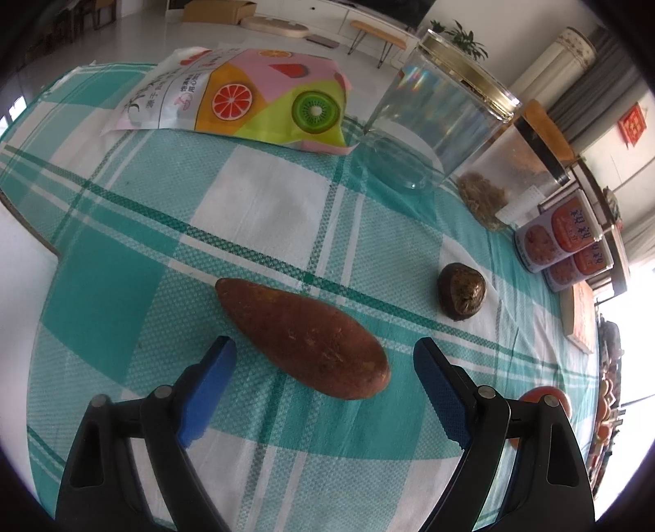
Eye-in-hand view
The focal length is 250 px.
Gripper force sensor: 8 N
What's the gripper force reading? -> 8 N
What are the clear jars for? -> They are normally used for storing food or other small items.
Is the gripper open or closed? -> The gripper is open, with its two fingers spread apart.
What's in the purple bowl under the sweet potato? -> There's no purple bowl; the sweet potato is lying directly on a checked cloth.
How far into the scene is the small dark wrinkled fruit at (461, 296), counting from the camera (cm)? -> 15.6 cm.
